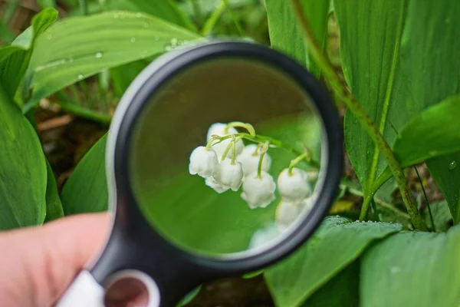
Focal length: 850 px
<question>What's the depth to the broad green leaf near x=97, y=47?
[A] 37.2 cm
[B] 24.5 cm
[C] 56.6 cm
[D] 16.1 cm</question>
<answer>[A]</answer>
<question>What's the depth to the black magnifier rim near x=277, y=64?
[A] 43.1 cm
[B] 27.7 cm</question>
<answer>[B]</answer>
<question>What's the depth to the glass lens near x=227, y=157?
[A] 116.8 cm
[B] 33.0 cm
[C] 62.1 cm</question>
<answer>[B]</answer>
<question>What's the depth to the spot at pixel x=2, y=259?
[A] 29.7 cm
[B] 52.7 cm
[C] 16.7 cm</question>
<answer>[A]</answer>
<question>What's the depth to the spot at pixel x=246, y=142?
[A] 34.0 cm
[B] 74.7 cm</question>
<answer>[A]</answer>
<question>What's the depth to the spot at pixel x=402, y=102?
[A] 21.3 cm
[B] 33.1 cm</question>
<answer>[B]</answer>
